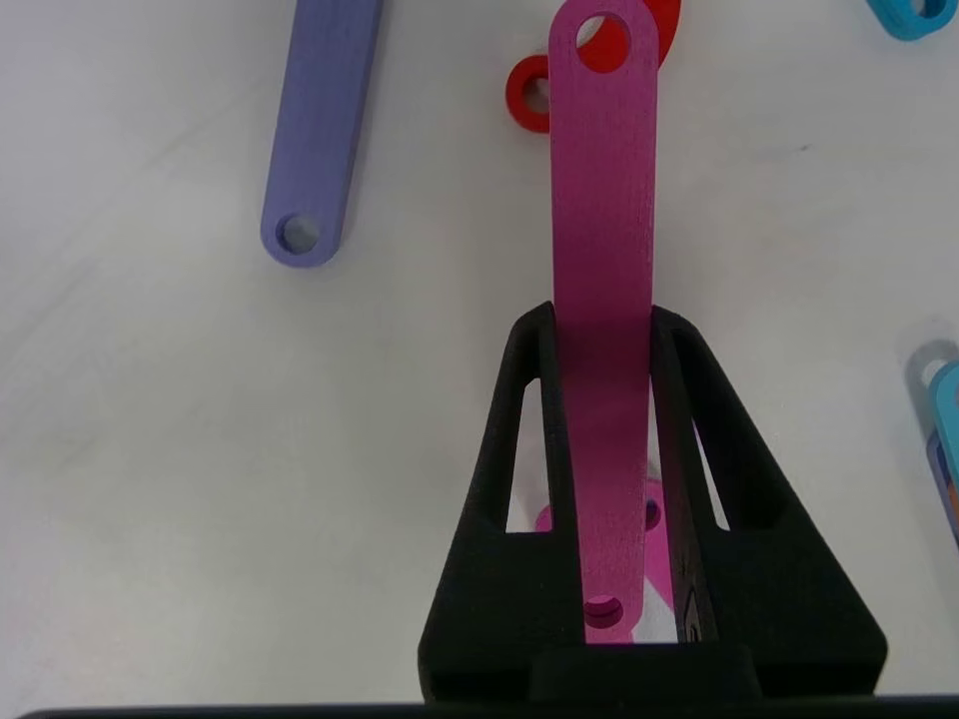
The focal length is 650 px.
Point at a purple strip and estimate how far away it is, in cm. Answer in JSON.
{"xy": [319, 130], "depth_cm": 15.5}
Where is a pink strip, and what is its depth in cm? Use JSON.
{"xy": [602, 250], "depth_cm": 11.5}
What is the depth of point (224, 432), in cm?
16.8
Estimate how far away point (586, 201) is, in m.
0.113
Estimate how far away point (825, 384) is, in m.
0.187
